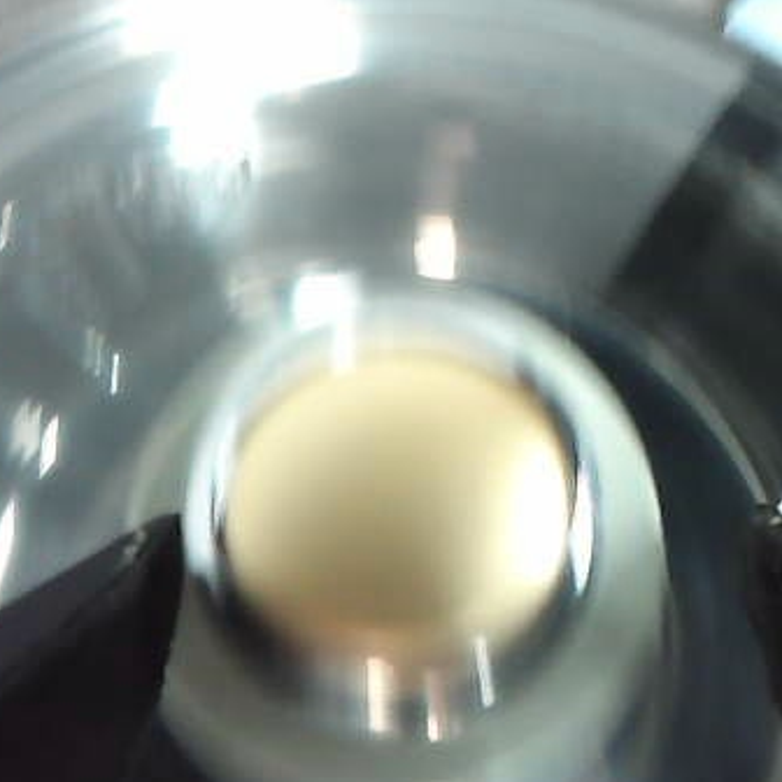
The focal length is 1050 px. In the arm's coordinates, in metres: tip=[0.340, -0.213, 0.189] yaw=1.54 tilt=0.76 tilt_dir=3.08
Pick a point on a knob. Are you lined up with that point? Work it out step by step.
Knob: pixel (401, 499)
Going straight down, the gripper lands at: (466, 545)
Error right in the image ≈ -0.007 m
Error up in the image ≈ 0.001 m
Image right, in the arm's axes = (cos(yaw), sin(yaw)) = (cos(1.54), sin(1.54)) = (0.031, 1.000)
Image up, in the arm's axes = (-sin(yaw), cos(yaw)) = (-1.000, 0.031)
Move = error right * image right + error up * image up = -0.007 * (0.031, 1.000) + 0.001 * (-1.000, 0.031) = (-0.001, -0.007) m
Target = tip + move = (0.340, -0.213) + (-0.001, -0.007) = (0.339, -0.220) m
Distance to move = sqrt((-0.001)^2 + (-0.007)^2) = 0.007 m
Lined up (within 0.02 m)? 0.007 < 0.02, so yes
